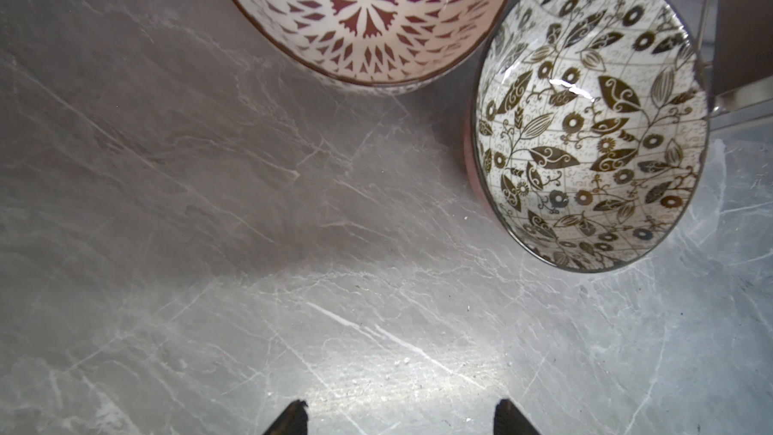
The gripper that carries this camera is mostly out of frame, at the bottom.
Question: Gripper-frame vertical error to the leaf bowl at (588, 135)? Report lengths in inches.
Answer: up: 2.7 inches

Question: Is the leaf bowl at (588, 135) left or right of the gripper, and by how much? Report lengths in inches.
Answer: right: 4.3 inches

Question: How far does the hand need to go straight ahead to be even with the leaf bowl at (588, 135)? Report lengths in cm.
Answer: 11.7 centimetres

